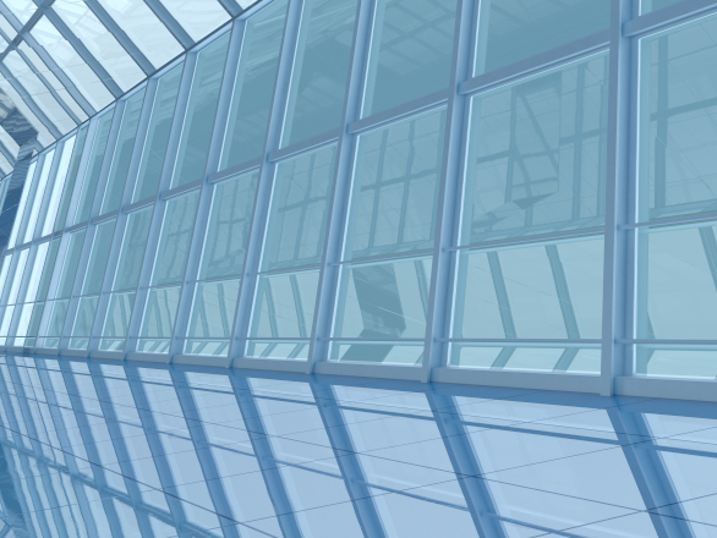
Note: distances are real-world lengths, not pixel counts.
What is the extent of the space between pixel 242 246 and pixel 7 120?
15060 mm

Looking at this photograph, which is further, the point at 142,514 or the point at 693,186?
the point at 693,186

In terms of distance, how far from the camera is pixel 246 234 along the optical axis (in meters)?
33.1

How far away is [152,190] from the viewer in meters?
33.7

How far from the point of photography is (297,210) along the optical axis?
3487 centimetres

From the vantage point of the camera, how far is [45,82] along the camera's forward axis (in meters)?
15.3

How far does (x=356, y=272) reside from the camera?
36438mm

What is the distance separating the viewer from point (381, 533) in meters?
3.85

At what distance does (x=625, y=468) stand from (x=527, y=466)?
0.41 m

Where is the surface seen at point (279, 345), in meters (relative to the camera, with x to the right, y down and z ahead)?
(-2.41, 2.17, 33.34)

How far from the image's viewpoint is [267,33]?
37.8 metres

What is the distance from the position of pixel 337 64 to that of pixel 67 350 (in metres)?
22.4

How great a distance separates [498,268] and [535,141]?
6.18 metres

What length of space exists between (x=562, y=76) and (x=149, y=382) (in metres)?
38.6

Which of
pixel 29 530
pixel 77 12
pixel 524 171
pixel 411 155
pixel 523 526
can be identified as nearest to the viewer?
pixel 523 526

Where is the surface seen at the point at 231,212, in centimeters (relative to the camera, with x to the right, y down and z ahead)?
(-391, -167, 3310)

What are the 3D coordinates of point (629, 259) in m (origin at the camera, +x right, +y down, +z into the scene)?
(1.67, -0.09, 6.92)

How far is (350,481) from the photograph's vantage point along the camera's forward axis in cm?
482

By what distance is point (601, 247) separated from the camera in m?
46.6

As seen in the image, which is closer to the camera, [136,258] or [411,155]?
[136,258]

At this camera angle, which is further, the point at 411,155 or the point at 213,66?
the point at 411,155

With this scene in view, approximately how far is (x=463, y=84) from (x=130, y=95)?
38.8ft

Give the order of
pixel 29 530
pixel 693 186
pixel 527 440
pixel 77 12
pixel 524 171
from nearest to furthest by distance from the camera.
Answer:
pixel 29 530 → pixel 527 440 → pixel 77 12 → pixel 524 171 → pixel 693 186
